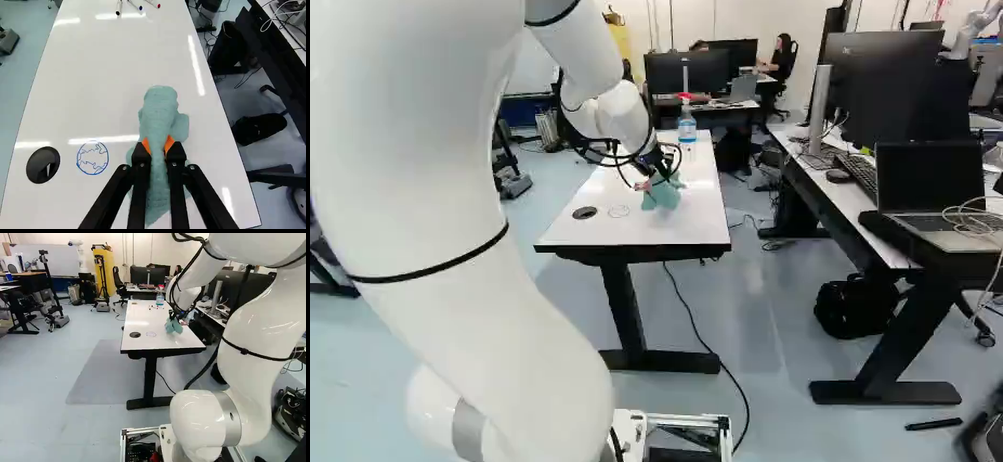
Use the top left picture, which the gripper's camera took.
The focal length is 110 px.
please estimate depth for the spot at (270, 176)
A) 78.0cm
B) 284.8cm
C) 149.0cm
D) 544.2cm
A
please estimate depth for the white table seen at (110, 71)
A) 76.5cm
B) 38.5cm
B
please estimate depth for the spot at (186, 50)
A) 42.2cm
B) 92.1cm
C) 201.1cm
A
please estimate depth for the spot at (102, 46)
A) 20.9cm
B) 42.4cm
B
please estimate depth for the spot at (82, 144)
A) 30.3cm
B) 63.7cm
A
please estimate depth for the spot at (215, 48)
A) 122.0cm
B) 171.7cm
A
